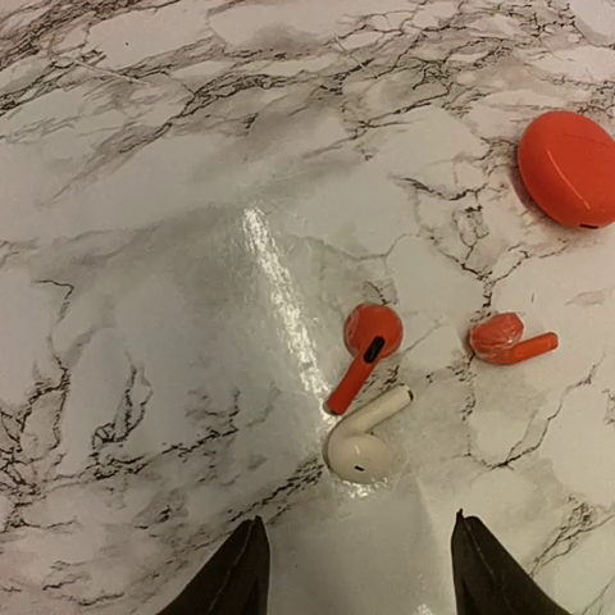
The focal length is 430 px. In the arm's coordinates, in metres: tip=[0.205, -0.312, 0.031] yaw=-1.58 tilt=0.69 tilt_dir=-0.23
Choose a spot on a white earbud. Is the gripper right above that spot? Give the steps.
White earbud: at (358, 455)
Spot straight below the gripper: (346, 520)
Offset right in the picture ≈ 0.003 m
Offset up in the picture ≈ 0.019 m
Picture right, in the arm's axes = (cos(yaw), sin(yaw)) = (cos(-1.58), sin(-1.58)) = (-0.009, -1.000)
Picture up, in the arm's axes = (-sin(yaw), cos(yaw)) = (1.000, -0.009)
Move = offset right × picture right + offset up × picture up = 0.003 × (-0.009, -1.000) + 0.019 × (1.000, -0.009) = (0.019, -0.003) m
Goal = tip + move = (0.205, -0.312) + (0.019, -0.003) = (0.224, -0.315) m
Distance to move = √(0.019² + (-0.003)²) = 0.019 m
Lined up (within 0.02 m)? 0.019 < 0.02, so yes
